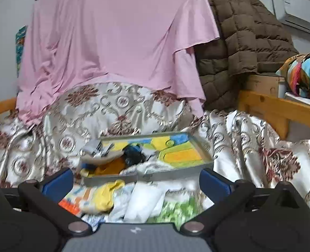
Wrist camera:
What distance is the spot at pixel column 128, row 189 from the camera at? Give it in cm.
37.5 cm
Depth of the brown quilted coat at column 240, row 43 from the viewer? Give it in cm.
71.4 cm
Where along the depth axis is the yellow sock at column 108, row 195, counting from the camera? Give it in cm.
36.3 cm
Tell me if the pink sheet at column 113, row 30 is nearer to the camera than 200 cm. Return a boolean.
True
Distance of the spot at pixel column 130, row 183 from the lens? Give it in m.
0.492 m
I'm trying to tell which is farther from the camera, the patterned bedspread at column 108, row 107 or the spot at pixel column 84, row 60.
The spot at pixel column 84, row 60
